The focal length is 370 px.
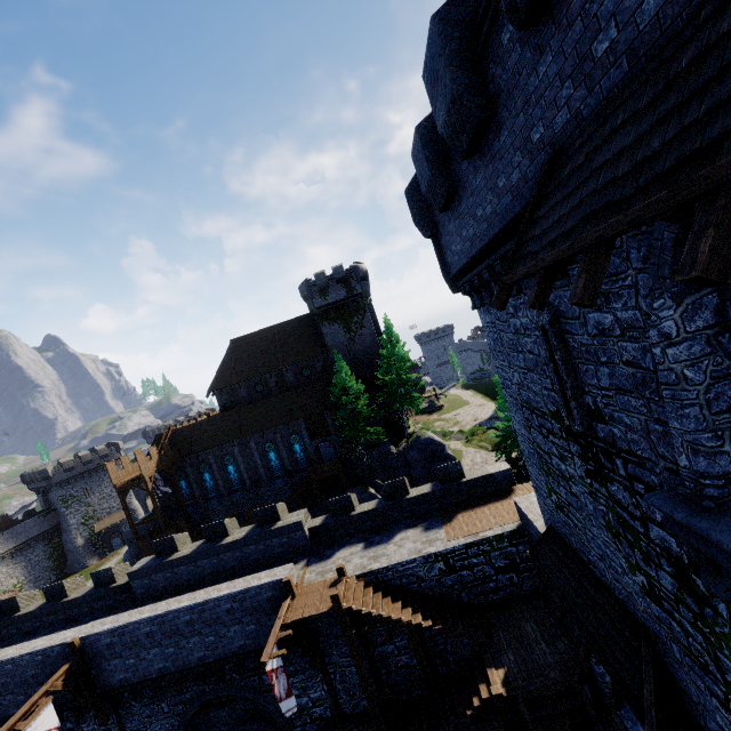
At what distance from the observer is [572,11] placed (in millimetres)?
3658

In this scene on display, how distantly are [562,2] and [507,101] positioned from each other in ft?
5.32

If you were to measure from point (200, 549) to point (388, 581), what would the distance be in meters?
10.4

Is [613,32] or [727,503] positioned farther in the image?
[727,503]

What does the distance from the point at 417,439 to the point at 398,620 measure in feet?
79.6

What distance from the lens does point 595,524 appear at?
8211 mm

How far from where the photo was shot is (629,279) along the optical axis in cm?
466

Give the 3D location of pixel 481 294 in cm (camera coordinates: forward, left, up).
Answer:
(1094, -347, 214)

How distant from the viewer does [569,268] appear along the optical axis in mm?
5938

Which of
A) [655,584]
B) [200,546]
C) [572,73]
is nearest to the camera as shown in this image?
[572,73]

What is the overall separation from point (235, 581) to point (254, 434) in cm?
2578

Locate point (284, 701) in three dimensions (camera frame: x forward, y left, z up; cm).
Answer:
(1284, 283, -1182)

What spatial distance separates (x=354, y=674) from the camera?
1588 cm

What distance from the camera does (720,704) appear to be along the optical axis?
5730mm

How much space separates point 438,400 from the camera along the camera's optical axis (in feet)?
259

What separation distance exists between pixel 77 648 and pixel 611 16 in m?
24.6

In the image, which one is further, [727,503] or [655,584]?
[655,584]

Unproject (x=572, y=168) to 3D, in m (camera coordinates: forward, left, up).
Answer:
(4.06, -2.30, 2.19)

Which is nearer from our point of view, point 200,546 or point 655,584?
point 655,584

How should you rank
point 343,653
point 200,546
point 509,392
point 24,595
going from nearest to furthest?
point 509,392, point 343,653, point 200,546, point 24,595

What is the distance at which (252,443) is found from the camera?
40625 millimetres

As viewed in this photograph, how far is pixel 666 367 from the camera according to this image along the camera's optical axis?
4.26 meters

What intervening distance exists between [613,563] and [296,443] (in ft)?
117
